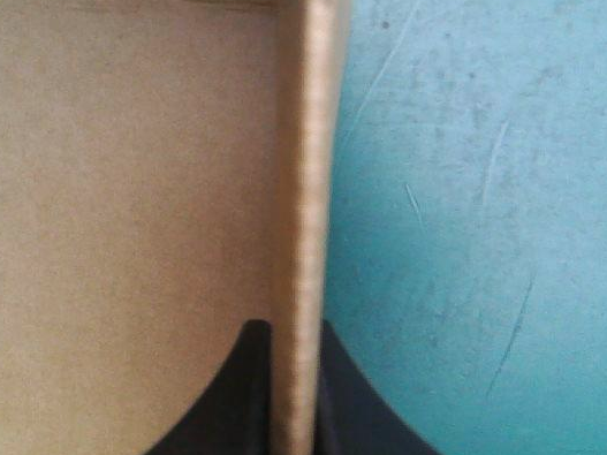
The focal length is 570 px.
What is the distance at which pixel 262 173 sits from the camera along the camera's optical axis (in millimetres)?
184

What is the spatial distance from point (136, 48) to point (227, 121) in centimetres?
3.6

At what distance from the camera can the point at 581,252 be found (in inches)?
7.40

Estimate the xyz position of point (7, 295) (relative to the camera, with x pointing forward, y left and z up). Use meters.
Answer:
(0.196, 0.103, -0.024)

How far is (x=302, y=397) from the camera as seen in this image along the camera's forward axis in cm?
9.4

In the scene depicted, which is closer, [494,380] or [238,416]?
[238,416]

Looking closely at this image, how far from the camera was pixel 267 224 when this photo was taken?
18.7cm

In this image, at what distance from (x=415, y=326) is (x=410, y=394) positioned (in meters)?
0.024

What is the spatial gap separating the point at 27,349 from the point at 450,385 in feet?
0.484

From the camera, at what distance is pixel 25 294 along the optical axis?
196mm

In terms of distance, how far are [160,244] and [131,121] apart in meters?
0.042

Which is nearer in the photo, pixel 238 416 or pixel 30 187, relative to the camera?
pixel 238 416

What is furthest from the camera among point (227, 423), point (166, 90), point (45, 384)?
point (45, 384)

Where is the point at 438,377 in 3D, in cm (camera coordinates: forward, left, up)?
(19.8, -4.6, -5.1)

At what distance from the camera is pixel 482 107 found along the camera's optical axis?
0.183 m

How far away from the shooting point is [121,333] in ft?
0.644

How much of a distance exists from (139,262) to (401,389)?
0.100 metres

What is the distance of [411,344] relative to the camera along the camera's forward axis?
0.197m

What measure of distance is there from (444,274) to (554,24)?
0.277 feet

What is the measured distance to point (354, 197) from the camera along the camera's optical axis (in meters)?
0.190

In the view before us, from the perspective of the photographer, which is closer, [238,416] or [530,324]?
[238,416]

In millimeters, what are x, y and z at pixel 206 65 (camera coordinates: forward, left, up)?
(178, 31, 51)

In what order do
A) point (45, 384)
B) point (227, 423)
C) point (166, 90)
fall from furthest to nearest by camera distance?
point (45, 384)
point (166, 90)
point (227, 423)
